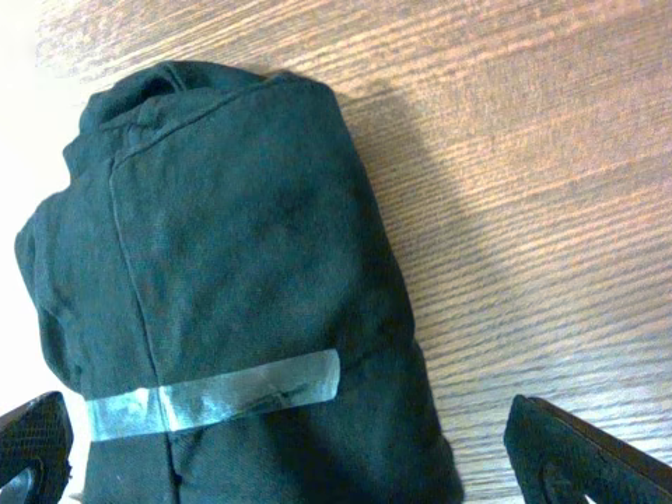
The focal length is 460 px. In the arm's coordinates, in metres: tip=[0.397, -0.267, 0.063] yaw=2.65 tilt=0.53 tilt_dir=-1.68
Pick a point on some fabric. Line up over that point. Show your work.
Fabric: pixel (209, 265)
Spot straight below the gripper: (328, 377)
Error right in the picture ≈ -0.036 m
Error up in the picture ≈ 0.033 m
Picture right, in the arm's axes = (cos(yaw), sin(yaw)) = (cos(2.65), sin(2.65)) = (-0.882, 0.472)
Picture up, in the arm's axes = (-sin(yaw), cos(yaw)) = (-0.472, -0.882)
Move = error right * picture right + error up * picture up = -0.036 * (-0.882, 0.472) + 0.033 * (-0.472, -0.882) = (0.016, -0.046) m
Target = tip + move = (0.397, -0.267) + (0.016, -0.046) = (0.413, -0.313) m
Length of the move = sqrt(0.016^2 + (-0.046)^2) = 0.049 m
Lined up already (within 0.02 m)? 0.049 >= 0.02, so no
